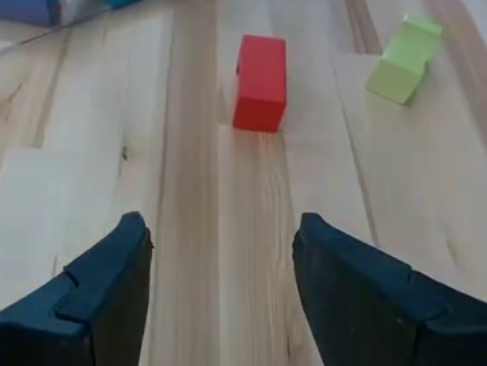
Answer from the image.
### If the gripper were directly over the yellow-green block at 405,59 but should be over the red block at 257,81, which way should it shift to correct the error, left or right?
left

### If the yellow-green block at 405,59's image x-coordinate (increasing rightward) were mistakenly reported using the red block at 257,81's, would the value be too small or too large?
too small

